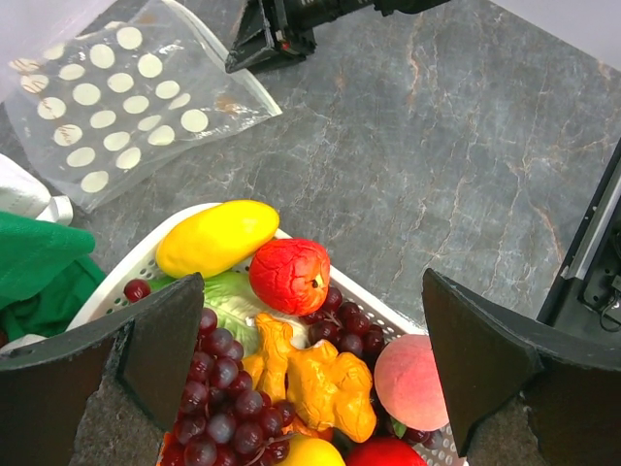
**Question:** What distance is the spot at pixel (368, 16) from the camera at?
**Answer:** 55.9 cm, roughly.

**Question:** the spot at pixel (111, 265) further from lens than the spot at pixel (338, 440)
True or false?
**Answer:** True.

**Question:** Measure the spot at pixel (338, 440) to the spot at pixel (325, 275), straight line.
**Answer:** Best guess: 14.2 cm.

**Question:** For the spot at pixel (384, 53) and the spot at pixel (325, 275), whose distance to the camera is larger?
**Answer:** The spot at pixel (384, 53) sits farther back.

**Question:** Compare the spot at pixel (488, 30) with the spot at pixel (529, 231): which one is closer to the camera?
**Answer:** the spot at pixel (529, 231)

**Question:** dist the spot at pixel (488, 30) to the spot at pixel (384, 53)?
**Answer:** Around 17.0 cm, point to point.

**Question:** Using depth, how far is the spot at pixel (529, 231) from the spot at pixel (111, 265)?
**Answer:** approx 50.8 cm

